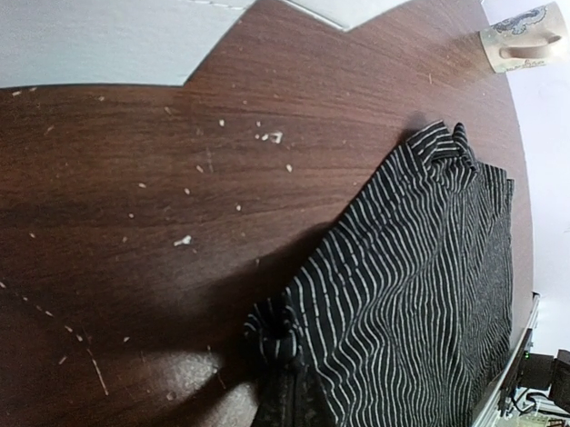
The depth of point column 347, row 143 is 137mm.
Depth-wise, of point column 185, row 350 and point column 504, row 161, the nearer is point column 185, row 350.
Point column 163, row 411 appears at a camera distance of 79mm.
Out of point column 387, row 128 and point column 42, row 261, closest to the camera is point column 42, row 261.
